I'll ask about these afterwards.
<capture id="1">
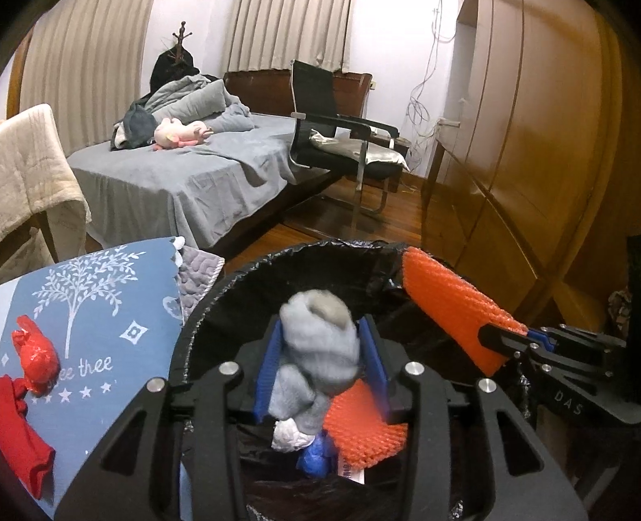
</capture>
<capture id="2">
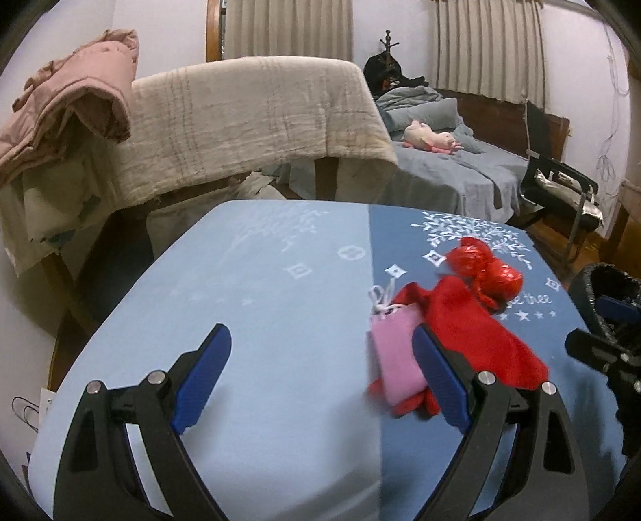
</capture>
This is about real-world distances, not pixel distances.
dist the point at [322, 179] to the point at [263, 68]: 36.7 centimetres
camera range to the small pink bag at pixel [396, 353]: 15.2 centimetres
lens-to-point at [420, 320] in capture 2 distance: 16.5 centimetres
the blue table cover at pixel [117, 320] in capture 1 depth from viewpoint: 19.1 centimetres
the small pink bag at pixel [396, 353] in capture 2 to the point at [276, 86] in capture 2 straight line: 54.6 centimetres
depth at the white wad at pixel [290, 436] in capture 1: 9.5 centimetres
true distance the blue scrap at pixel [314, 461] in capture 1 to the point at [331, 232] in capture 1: 122.0 centimetres
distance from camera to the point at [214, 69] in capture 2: 36.3 centimetres
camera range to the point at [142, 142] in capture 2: 36.6 centimetres
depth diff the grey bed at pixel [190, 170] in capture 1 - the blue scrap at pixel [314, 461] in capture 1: 52.4 centimetres
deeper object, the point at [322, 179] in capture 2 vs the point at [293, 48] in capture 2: the point at [293, 48] in capture 2
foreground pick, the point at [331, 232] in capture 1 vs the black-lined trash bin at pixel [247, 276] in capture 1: the black-lined trash bin at pixel [247, 276] in capture 1
